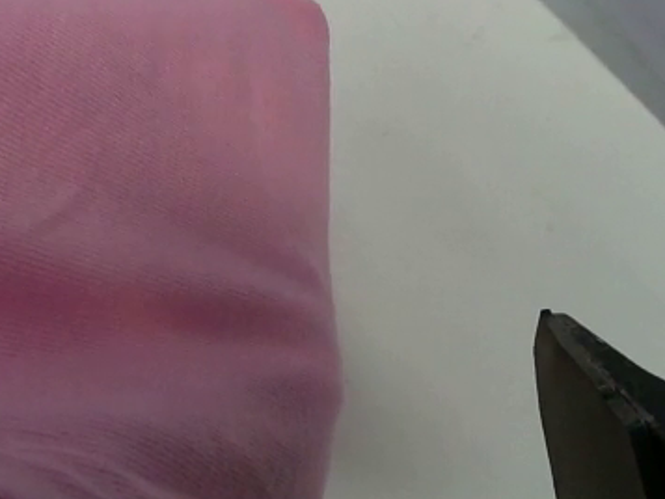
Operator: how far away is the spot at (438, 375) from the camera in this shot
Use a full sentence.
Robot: The z-distance from the camera to the spot at (438, 375) is 34.6 centimetres.
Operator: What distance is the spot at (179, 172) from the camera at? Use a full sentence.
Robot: The distance between the lens and the spot at (179, 172) is 27.5 centimetres.
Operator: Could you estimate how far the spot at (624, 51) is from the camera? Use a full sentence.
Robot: From the viewpoint of this photo, the spot at (624, 51) is 38.4 centimetres away.
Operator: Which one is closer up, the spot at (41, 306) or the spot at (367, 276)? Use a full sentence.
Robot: Weighing the spot at (41, 306) against the spot at (367, 276) for camera distance, the nearer is the spot at (41, 306).
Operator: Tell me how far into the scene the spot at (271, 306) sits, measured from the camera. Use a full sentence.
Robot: The distance from the camera to the spot at (271, 306) is 29.3 centimetres.
